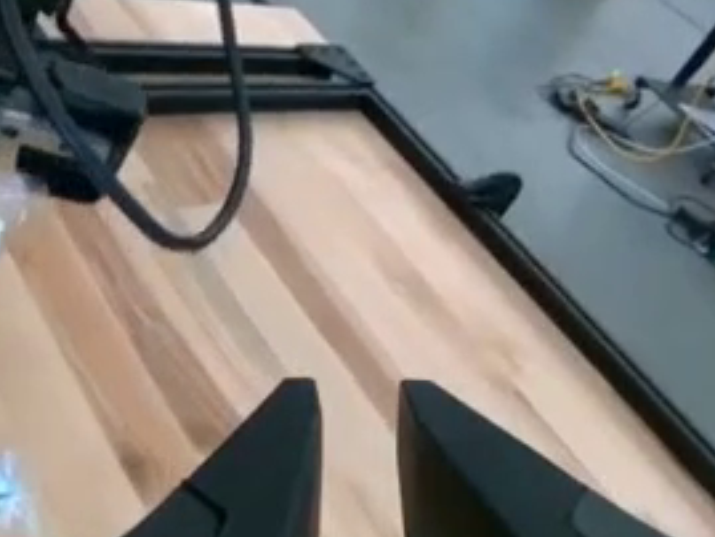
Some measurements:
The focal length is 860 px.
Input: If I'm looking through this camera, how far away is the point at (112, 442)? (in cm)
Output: Roughly 43.8 centimeters from the viewpoint.
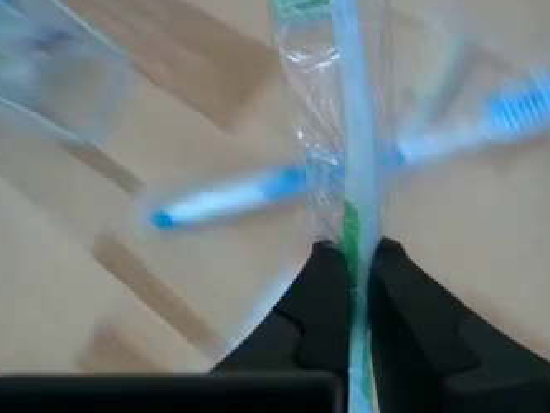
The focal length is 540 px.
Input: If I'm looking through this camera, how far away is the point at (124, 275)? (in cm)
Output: Roughly 26.0 centimeters from the viewpoint.
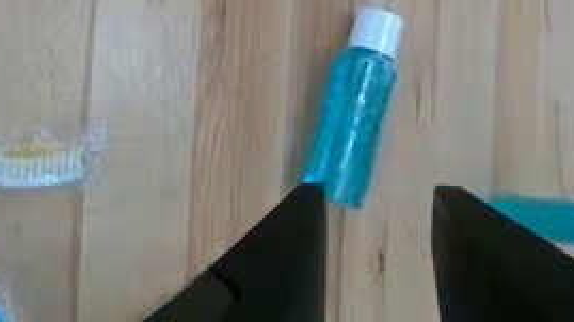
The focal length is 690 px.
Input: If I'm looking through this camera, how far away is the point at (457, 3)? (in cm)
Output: Roughly 35.8 centimeters from the viewpoint.
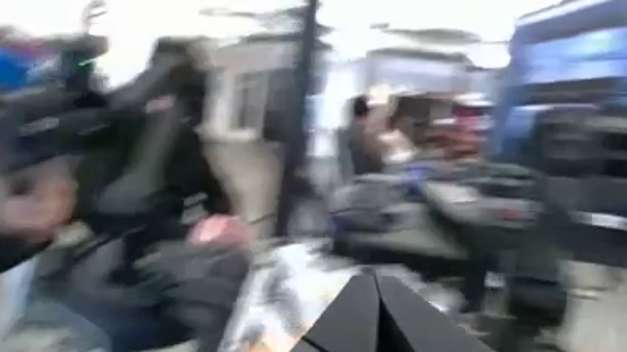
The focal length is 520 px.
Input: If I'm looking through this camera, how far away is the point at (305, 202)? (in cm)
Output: Roughly 73.6 centimeters from the viewpoint.
